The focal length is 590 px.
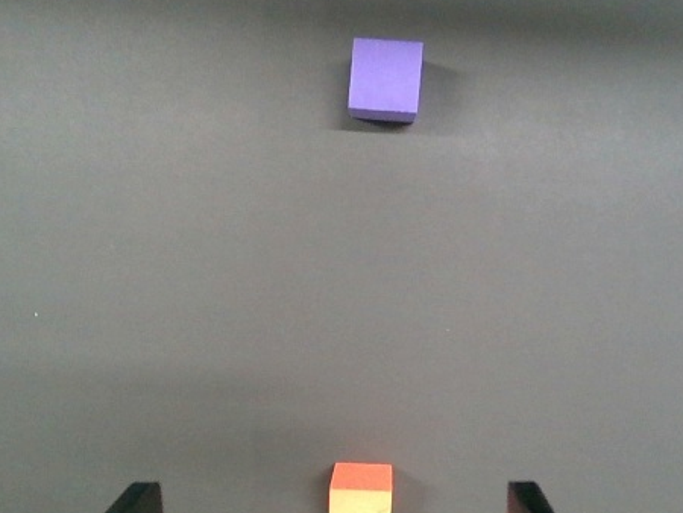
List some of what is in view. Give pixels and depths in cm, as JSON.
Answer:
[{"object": "purple block", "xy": [386, 78], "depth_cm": 52.1}, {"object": "orange block", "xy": [360, 506], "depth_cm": 55.1}]

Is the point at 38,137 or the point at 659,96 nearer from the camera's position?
the point at 659,96

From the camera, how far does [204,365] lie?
0.613 metres

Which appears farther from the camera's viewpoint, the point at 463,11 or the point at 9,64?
the point at 9,64

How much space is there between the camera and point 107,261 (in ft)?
2.012

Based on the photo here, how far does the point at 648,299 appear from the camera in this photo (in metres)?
0.571

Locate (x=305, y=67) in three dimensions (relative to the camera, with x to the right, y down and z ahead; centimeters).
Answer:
(-3.4, -18.2, 58.1)

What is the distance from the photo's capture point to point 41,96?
23.83 inches

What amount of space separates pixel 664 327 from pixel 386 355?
0.280m

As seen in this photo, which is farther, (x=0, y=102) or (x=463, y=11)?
(x=0, y=102)

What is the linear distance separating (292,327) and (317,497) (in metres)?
0.187

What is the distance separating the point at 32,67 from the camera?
1.980 ft

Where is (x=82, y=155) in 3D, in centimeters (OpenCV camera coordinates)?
(-26.0, -10.1, 60.7)

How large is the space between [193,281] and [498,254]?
310 millimetres

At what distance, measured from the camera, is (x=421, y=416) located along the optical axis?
59.9 centimetres

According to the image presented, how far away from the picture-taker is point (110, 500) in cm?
63.4

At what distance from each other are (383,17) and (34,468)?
23.58 inches

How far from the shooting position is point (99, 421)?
24.73 inches
